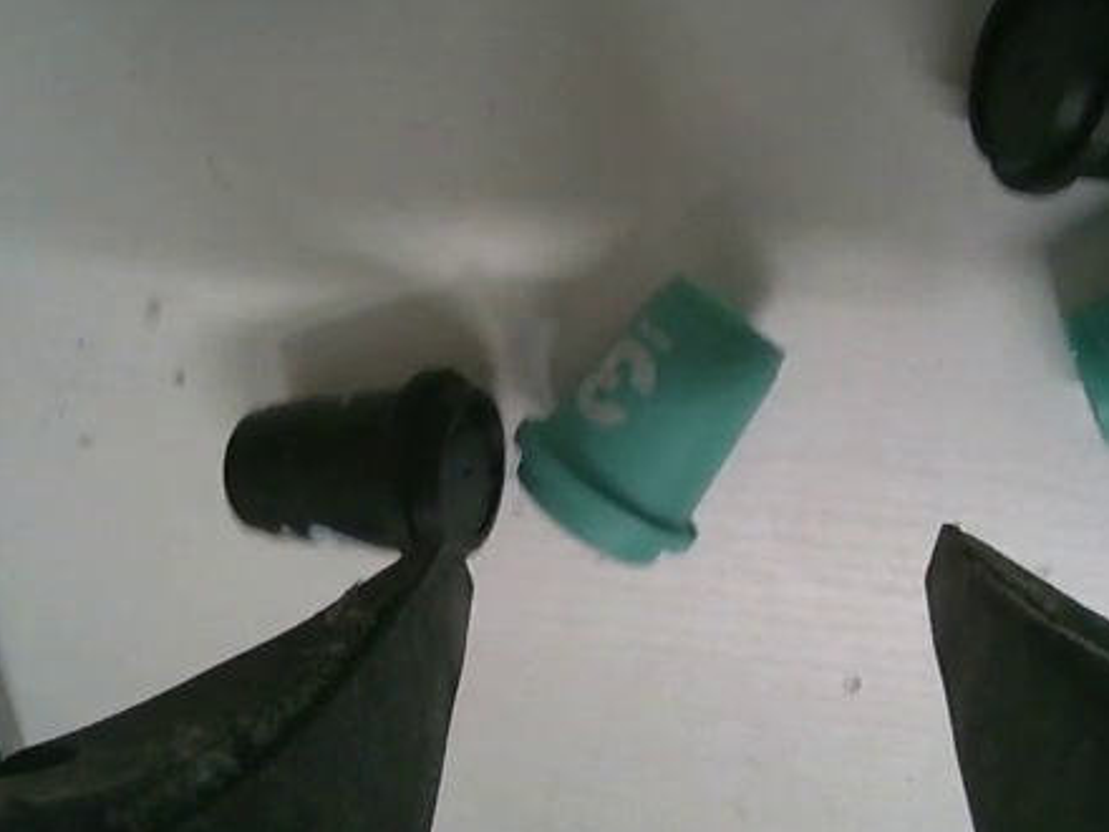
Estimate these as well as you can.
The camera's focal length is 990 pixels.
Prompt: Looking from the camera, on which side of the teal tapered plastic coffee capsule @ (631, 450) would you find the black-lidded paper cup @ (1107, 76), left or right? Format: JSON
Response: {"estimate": "right"}

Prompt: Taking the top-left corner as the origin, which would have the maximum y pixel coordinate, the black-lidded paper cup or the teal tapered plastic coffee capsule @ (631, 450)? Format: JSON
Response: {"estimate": "the teal tapered plastic coffee capsule"}

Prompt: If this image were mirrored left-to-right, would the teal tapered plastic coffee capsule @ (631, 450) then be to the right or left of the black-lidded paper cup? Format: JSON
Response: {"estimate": "right"}

